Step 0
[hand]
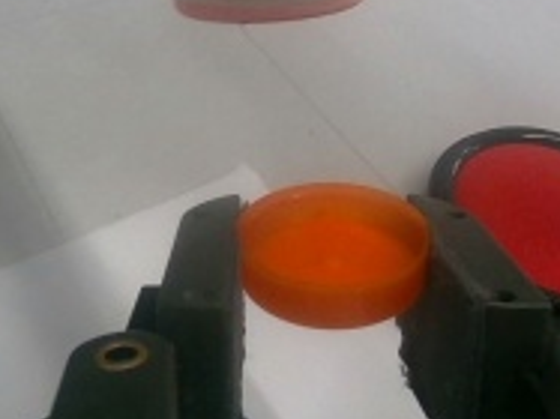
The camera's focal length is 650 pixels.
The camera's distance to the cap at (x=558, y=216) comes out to 17.9 centimetres.
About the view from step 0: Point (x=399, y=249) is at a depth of 8.0 centimetres.
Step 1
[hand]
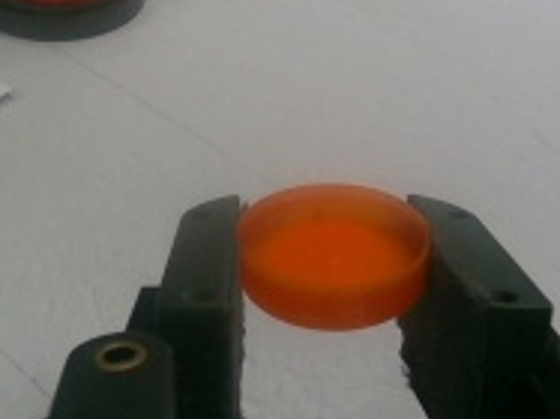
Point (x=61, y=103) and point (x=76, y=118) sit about 0.9 centimetres from each other.
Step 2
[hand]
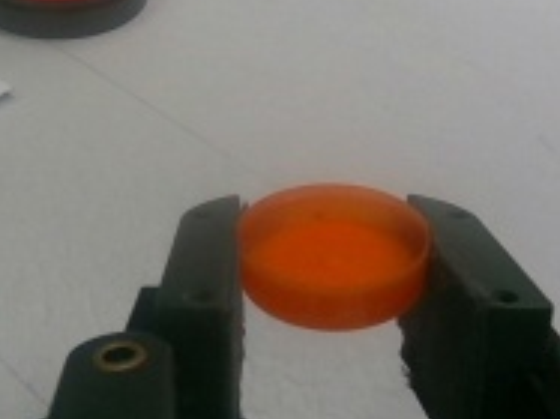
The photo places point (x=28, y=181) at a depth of 19.2 centimetres.
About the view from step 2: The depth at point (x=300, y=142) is 21.7 centimetres.
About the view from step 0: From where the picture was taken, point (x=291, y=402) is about 14.8 centimetres away.
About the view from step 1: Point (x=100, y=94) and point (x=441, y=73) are 13.0 centimetres apart.
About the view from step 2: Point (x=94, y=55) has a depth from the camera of 23.8 centimetres.
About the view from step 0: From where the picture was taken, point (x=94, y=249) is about 16.9 centimetres away.
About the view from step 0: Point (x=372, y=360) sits 15.7 centimetres from the camera.
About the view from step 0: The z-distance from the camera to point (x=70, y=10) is 23.4 centimetres.
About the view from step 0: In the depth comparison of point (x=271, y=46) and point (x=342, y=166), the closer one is point (x=342, y=166).
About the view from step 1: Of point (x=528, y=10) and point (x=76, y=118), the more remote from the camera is point (x=528, y=10).
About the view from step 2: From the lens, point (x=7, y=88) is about 21.9 centimetres away.
